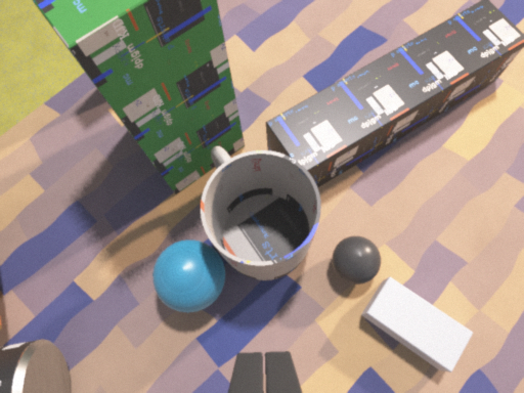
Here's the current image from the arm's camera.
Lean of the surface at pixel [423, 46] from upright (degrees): 90°
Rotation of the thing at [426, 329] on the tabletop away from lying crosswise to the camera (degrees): 36°
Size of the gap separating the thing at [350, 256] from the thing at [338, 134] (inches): 2.2 inches
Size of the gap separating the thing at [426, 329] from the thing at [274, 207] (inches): 2.5 inches
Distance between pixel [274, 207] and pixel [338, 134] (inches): 3.5 inches
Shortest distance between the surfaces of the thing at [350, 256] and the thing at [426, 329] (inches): 0.3 inches
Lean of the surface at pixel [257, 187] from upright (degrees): 3°
